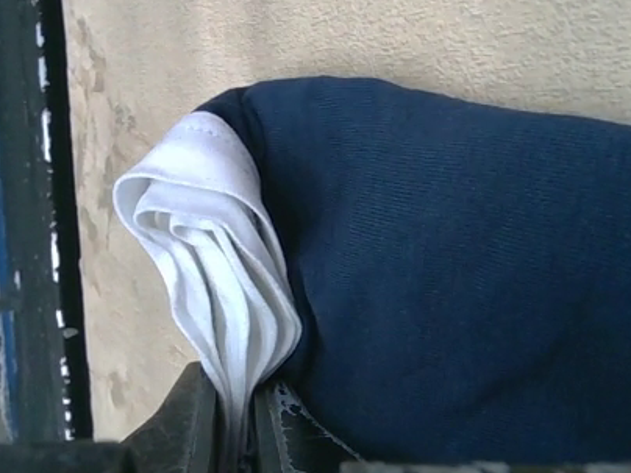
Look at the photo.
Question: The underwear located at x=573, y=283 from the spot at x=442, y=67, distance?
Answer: 0.041 metres

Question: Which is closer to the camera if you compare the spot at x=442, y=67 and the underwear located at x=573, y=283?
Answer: the underwear located at x=573, y=283

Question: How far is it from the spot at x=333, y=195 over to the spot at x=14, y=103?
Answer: 0.193 metres

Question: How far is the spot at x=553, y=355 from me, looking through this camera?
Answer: 0.096 metres

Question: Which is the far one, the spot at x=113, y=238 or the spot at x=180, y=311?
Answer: the spot at x=113, y=238

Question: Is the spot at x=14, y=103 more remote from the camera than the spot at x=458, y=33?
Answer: yes

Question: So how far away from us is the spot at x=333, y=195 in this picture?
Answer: 0.121 metres

